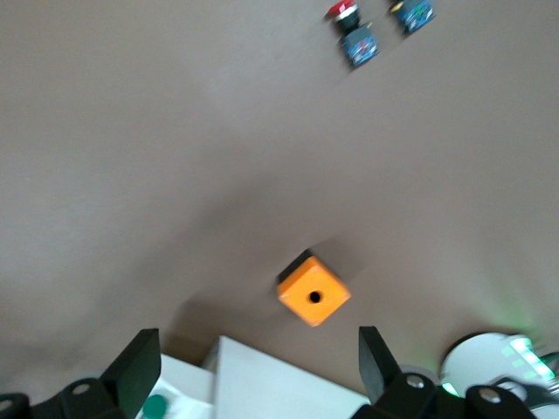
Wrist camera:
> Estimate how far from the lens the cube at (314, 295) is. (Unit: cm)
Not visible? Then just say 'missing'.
50.7 centimetres
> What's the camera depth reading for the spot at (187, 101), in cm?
45.4 centimetres
